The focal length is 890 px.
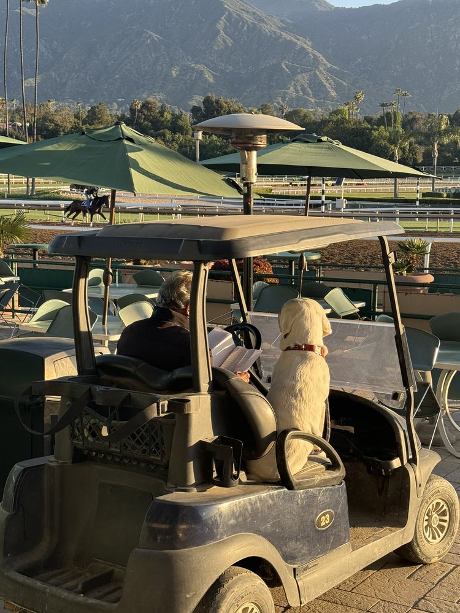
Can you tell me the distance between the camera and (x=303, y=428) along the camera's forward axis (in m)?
3.71

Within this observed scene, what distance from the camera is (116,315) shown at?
9.81 m

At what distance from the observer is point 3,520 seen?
3671 mm

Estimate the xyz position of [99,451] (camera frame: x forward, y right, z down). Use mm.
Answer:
(3683, -544, 601)

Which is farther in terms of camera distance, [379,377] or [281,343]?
[379,377]

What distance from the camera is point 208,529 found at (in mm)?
3227

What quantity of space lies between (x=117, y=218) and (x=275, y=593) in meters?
34.4

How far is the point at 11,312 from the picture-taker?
1289 cm

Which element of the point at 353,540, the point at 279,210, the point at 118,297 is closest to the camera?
the point at 353,540

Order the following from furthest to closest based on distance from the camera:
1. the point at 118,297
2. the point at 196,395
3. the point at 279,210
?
the point at 279,210
the point at 118,297
the point at 196,395

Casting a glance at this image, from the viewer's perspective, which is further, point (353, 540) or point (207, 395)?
point (353, 540)

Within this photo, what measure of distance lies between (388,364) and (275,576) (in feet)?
4.56

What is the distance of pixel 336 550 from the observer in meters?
3.87

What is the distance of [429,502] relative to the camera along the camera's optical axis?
4573 millimetres

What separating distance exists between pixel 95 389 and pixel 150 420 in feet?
0.80

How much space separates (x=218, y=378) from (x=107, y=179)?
4.85 m

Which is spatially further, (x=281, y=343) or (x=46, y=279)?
(x=46, y=279)

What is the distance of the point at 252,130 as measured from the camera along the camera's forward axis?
7643 mm

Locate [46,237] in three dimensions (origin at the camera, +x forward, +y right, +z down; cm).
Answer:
(2870, -592, -221)

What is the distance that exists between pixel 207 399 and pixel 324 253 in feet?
81.8

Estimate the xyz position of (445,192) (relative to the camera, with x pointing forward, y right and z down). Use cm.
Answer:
(6423, 1560, -826)

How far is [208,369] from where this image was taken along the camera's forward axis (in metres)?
3.42

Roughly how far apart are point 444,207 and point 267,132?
121 ft
